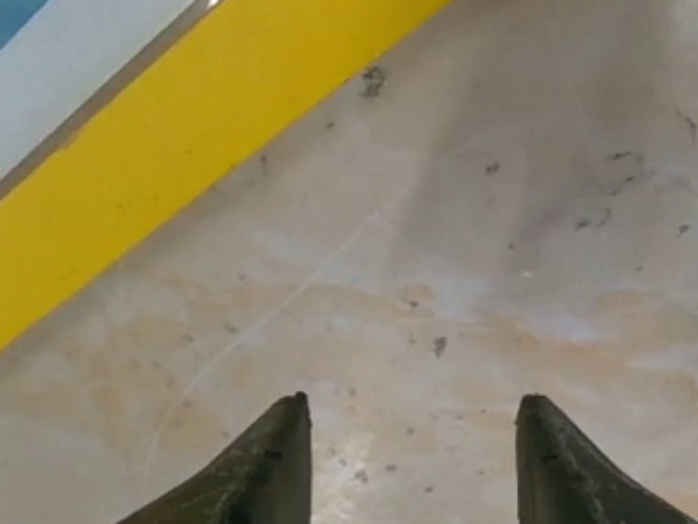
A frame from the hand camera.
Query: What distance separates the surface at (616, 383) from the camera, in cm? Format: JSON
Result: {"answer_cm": 18.6}
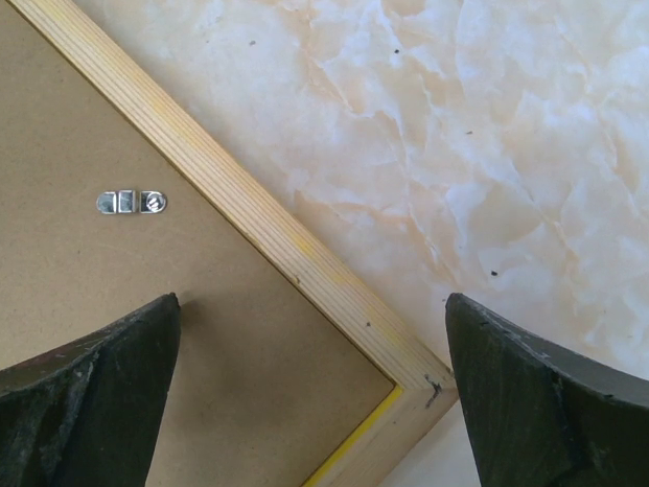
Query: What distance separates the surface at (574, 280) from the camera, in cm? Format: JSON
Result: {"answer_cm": 16.4}
